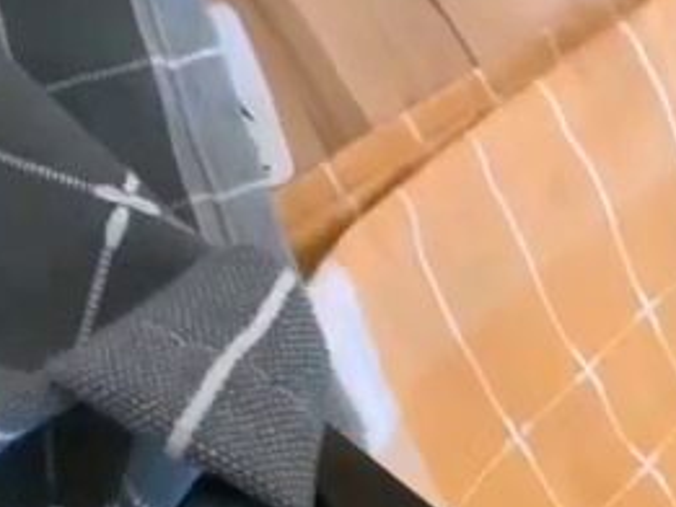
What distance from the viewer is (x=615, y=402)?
0.25 meters

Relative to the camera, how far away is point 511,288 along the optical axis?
0.24 m

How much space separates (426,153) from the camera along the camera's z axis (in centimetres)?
24.0

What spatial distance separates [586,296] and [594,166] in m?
0.04

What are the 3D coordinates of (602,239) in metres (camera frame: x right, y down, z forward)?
(0.075, -0.003, 0.257)

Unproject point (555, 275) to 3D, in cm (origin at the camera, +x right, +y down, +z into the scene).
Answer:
(6.0, 0.7, 25.0)

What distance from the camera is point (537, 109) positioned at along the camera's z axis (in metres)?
0.25

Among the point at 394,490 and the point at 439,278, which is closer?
the point at 394,490

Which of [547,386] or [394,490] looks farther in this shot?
[547,386]

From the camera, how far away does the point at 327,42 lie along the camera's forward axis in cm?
23.5

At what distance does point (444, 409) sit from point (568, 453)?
0.04 meters

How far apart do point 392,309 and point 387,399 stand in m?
0.02

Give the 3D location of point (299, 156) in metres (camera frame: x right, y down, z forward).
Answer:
(-0.011, -0.025, 0.223)

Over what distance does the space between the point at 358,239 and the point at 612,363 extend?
0.10m

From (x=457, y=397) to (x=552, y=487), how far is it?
3.8cm

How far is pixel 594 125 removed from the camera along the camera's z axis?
0.25 metres

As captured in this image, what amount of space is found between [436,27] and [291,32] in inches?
1.89

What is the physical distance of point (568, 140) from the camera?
0.25 m

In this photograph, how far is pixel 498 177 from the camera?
0.24m

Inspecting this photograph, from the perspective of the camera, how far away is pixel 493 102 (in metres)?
0.26

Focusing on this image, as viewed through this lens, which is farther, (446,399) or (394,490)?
(446,399)
